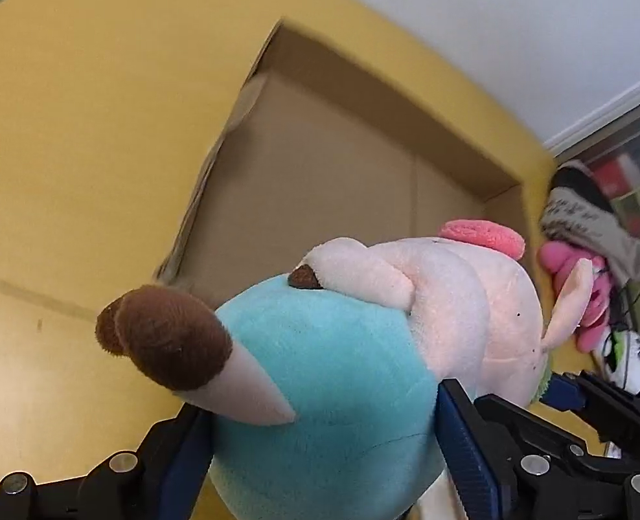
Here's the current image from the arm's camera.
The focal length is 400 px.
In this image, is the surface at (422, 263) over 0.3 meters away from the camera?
nope

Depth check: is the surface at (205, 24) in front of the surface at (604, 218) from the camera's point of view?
yep

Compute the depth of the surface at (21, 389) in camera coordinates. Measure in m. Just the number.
0.208

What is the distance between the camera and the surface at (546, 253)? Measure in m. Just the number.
0.698

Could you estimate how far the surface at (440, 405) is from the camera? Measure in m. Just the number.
0.101

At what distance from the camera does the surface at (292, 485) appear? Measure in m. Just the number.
0.097

